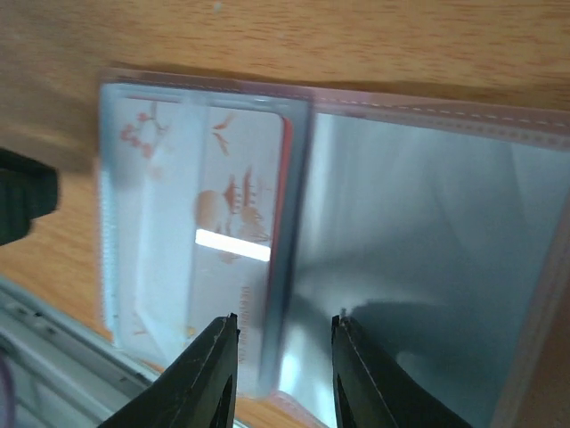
[request] Estimate the camera's range to the empty-looking sleeve near column 419, row 251. Report lengths in cm. Answer in JSON.
[reply] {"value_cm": 8.4}
[request] Does the point at column 209, row 96 sit beyond the 4 centimetres mark from the camera? Answer in JSON.
[reply] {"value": true}
[request] Tell me if the point at column 264, row 188 is nearer to the camera than 22 centimetres. Answer in JSON.
[reply] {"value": true}
[request] how far behind the point at column 460, row 178, depth-wise, is the point at column 90, row 216 in cm? Answer in JSON.
[reply] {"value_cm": 7.3}
[request] What's the camera's distance to the point at column 399, row 77 in cm? Answer in JSON.
[reply] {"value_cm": 8.7}
[request] Tell me the distance between the camera and the point at column 356, row 255. Report lengths in cm. Answer in JSON.
[reply] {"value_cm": 9.1}
